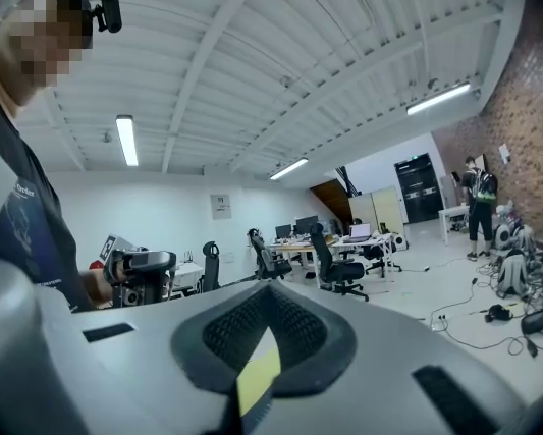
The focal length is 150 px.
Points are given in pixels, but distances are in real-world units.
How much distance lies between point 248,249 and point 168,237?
6.124 feet

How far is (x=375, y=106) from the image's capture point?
6.849 feet

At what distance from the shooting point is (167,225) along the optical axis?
280.6 centimetres

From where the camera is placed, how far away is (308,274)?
3358 millimetres

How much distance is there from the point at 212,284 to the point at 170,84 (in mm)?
2308

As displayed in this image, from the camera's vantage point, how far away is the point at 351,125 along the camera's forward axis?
2.717m

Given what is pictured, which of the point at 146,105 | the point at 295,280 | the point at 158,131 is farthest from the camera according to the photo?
the point at 295,280

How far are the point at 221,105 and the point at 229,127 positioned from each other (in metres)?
0.540

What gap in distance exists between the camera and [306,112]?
196.7 cm

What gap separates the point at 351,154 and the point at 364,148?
34.3 cm

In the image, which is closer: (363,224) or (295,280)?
(363,224)

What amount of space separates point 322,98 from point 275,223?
342.9 centimetres

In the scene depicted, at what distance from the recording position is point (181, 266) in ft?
7.986

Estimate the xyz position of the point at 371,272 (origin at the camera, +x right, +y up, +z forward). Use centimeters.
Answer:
(187.6, -105.2, 255.1)

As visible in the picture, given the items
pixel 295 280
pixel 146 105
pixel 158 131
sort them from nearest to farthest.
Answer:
pixel 146 105, pixel 158 131, pixel 295 280

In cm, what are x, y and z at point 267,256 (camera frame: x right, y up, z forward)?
(-6.7, -65.6, 256.5)

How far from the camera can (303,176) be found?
4.611 meters

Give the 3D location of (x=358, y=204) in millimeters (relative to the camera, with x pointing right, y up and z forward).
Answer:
(3317, 481, 5450)

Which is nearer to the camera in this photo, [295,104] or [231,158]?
[295,104]

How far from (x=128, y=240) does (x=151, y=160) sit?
1.716 m

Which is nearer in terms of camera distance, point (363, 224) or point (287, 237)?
point (363, 224)

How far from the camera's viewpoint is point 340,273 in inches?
71.73

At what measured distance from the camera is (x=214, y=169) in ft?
11.849
